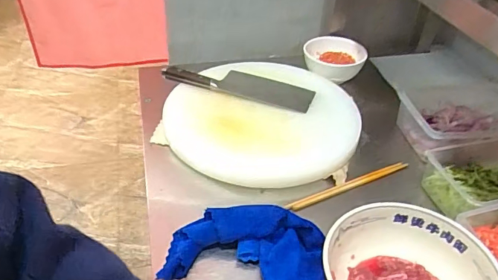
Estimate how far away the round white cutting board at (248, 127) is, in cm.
82.6
